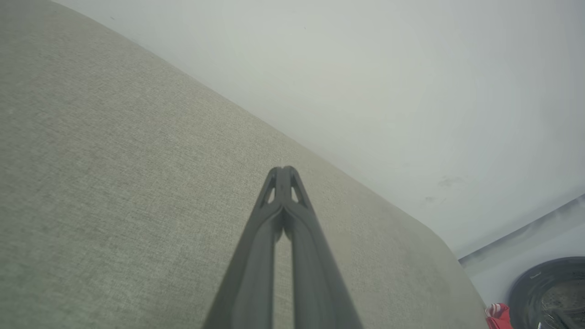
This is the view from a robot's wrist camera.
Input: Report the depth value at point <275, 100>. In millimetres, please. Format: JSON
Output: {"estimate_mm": 619}
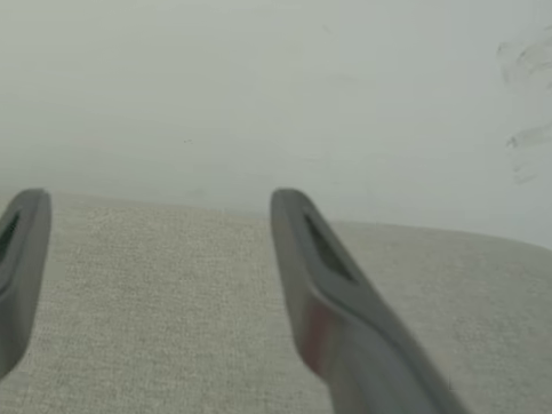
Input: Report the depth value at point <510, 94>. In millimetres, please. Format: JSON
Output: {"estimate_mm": 638}
